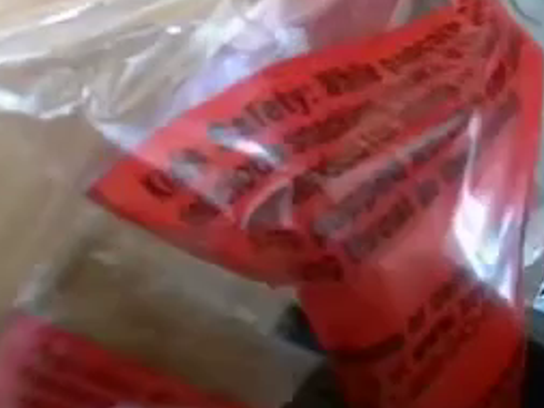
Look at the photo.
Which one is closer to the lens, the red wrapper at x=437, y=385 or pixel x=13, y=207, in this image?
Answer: The red wrapper at x=437, y=385 is in front.
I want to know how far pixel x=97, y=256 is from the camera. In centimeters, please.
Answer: 10.4 cm, roughly.
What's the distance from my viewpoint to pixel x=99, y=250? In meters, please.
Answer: Estimated at 0.104 m.
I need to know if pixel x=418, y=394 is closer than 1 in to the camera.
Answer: no
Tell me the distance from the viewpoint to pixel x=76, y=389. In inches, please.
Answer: It's about 4.0 in away.
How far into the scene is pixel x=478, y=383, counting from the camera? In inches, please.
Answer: The depth is 2.9 in.
